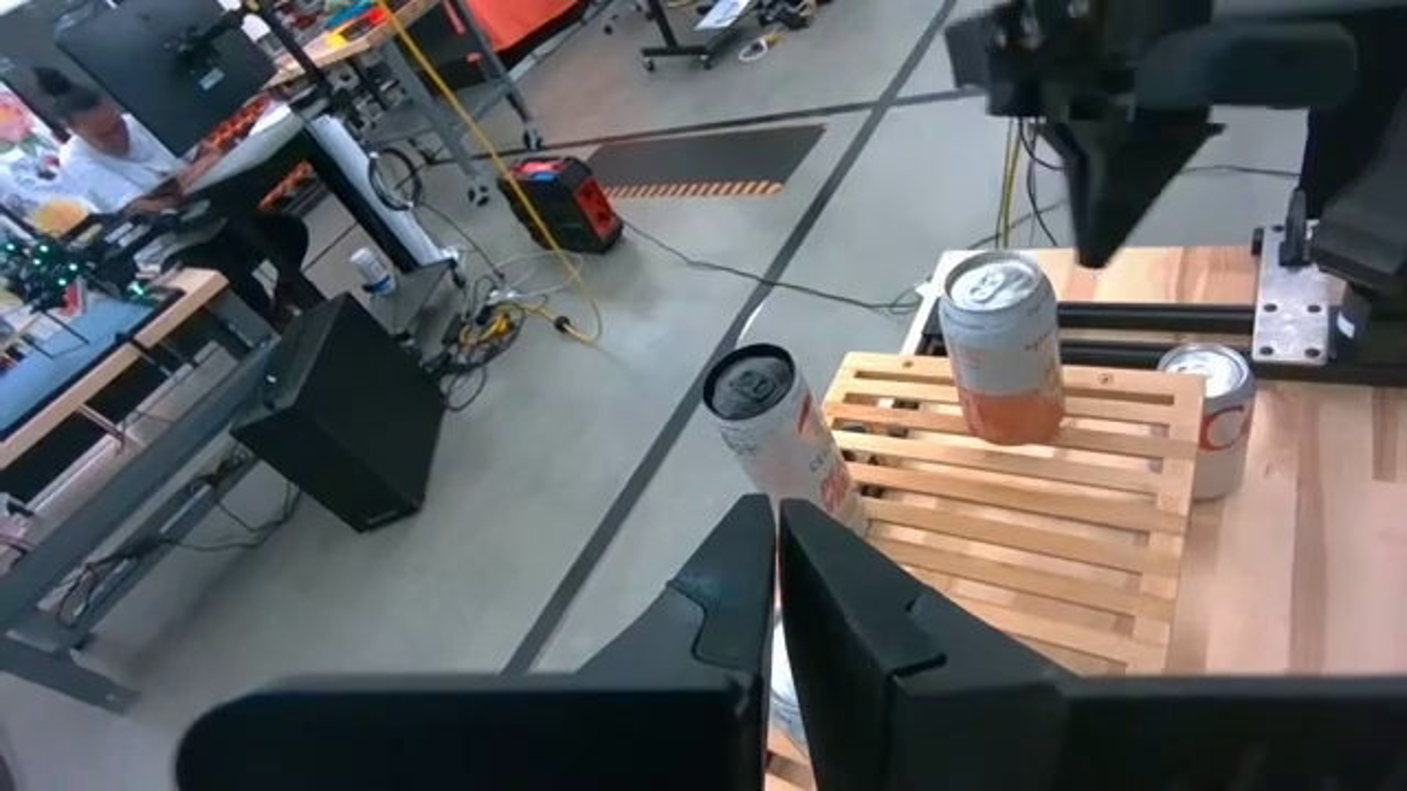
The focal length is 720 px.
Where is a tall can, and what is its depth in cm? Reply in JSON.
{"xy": [759, 403], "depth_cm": 37.7}
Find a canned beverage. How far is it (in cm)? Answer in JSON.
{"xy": [999, 295], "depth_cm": 40.9}
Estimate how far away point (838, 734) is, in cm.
7.3
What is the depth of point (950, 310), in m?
0.428
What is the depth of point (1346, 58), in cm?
24.8
